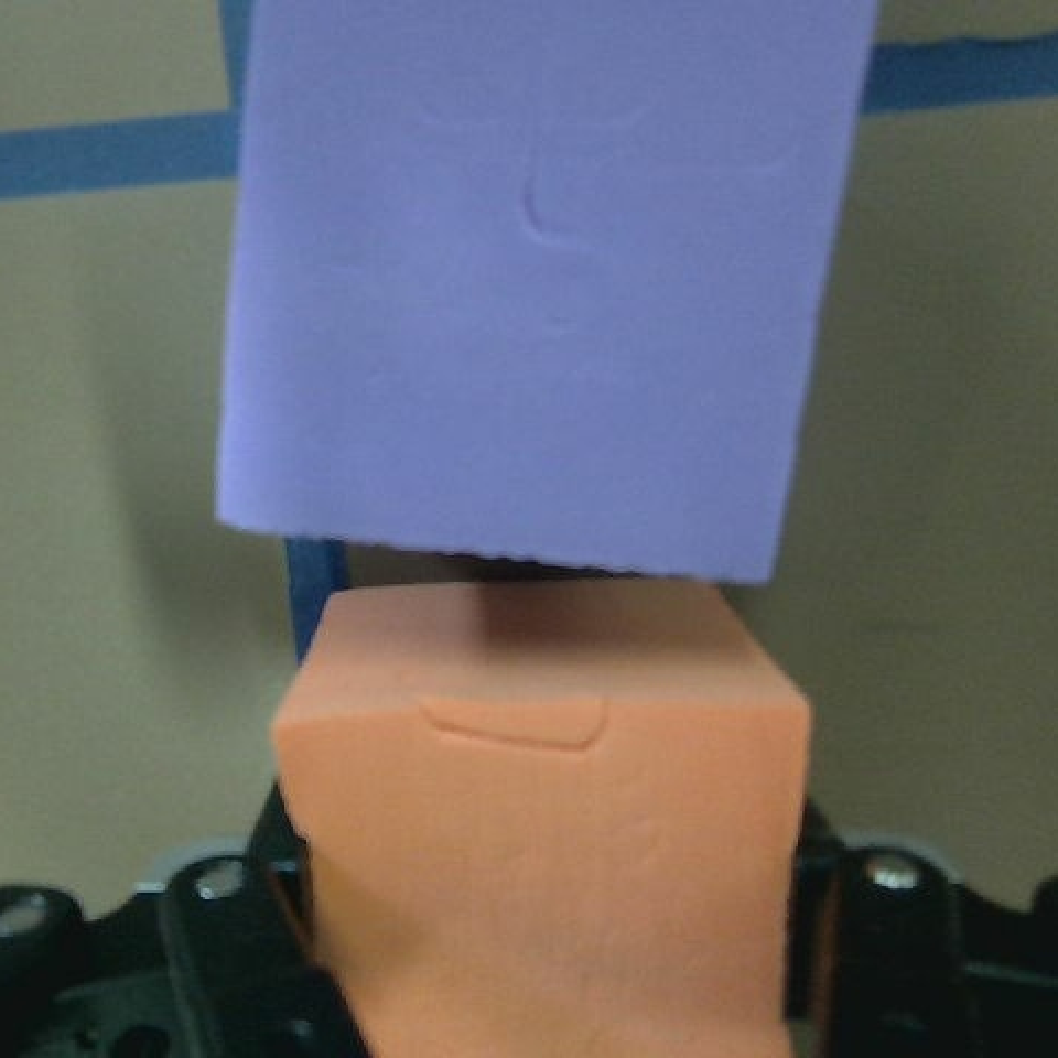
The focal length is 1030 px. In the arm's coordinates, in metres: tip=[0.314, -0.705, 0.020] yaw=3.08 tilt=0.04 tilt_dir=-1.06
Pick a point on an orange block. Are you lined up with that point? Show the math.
Orange block: pixel (541, 818)
Spot straight below the gripper: (529, 776)
Gap right in the image ≈ 0.000 m
Gap up in the image ≈ 0.014 m, ignoring height (the point only appears below the landing spot because of the viewpoint)
Image right, in the arm's axes = (cos(yaw), sin(yaw)) = (cos(3.08), sin(3.08)) = (-0.998, 0.062)
Image up, in the arm's axes = (-sin(yaw), cos(yaw)) = (-0.062, -0.998)
Move = gap right * image right + gap up * image up = 0.000 * (-0.998, 0.062) + 0.014 * (-0.062, -0.998) = (-0.001, -0.014) m
Goal = tip + move = (0.314, -0.705) + (-0.001, -0.014) = (0.313, -0.719) m
Distance to move = sqrt((-0.001)^2 + (-0.014)^2) = 0.014 m
Lined up (within 0.02 m)? 0.014 < 0.02, so yes
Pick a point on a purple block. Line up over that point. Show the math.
Purple block: pixel (536, 276)
Spot straight below the gripper: (529, 776)
Gap right in the image ≈ 0.001 m
Gap up in the image ≈ 0.072 m
Image right, in the arm's axes = (cos(yaw), sin(yaw)) = (cos(3.08), sin(3.08)) = (-0.998, 0.062)
Image up, in the arm's axes = (-sin(yaw), cos(yaw)) = (-0.062, -0.998)
Move = gap right * image right + gap up * image up = 0.001 * (-0.998, 0.062) + 0.072 * (-0.062, -0.998) = (-0.005, -0.072) m
Goal = tip + move = (0.314, -0.705) + (-0.005, -0.072) = (0.309, -0.777) m
Distance to move = sqrt((-0.005)^2 + (-0.072)^2) = 0.072 m
Lined up before moving (within 0.02 m)? 0.072 >= 0.02, so no
